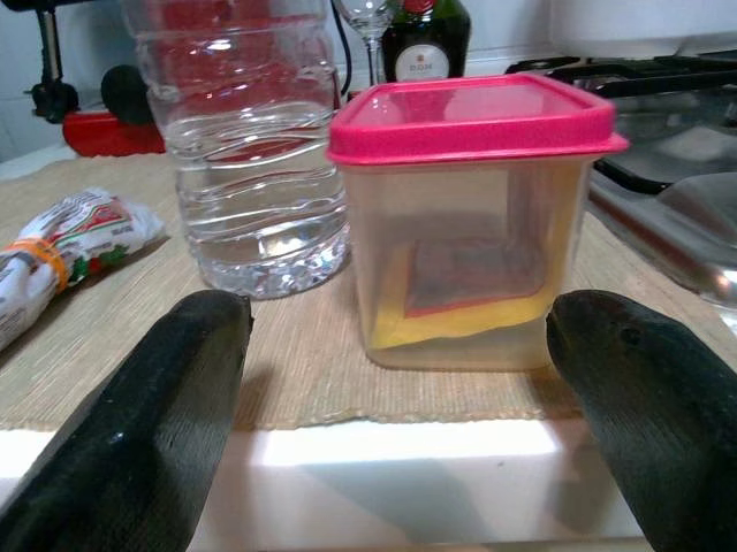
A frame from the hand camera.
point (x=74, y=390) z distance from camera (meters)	0.135
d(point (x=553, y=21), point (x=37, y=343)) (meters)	0.455
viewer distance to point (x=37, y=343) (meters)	0.158
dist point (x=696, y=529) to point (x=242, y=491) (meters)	0.090
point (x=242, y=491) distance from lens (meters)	0.110
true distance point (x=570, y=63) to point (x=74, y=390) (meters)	0.460
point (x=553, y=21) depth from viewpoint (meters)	0.417
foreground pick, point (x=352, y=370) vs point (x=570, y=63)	point (x=352, y=370)
